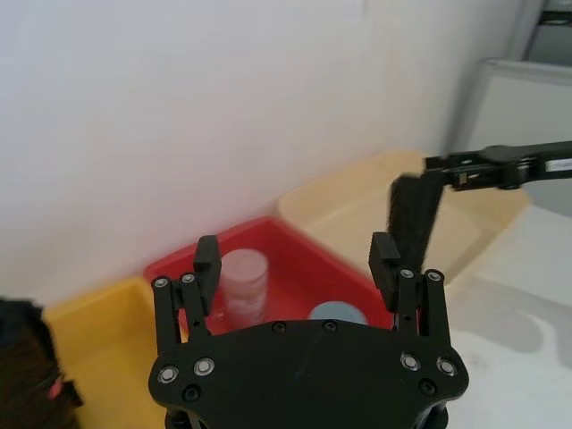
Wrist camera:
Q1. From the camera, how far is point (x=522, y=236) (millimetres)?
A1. About 637mm

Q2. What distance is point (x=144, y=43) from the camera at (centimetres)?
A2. About 30cm

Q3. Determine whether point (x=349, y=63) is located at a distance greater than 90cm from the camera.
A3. No

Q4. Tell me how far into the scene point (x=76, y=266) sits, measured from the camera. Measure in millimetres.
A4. About 328mm

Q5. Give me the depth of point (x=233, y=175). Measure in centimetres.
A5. About 43cm

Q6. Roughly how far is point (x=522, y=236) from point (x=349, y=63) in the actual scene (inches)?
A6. About 18in

